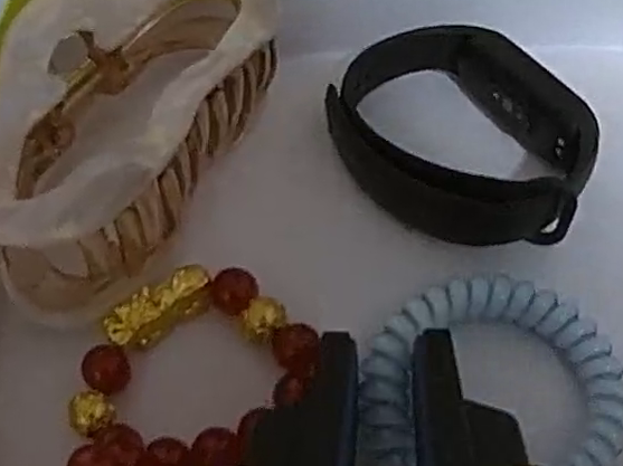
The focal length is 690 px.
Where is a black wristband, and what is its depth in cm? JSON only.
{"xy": [455, 206], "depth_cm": 14.5}
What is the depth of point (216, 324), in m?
0.135
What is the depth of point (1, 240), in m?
0.106
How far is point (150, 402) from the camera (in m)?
0.123
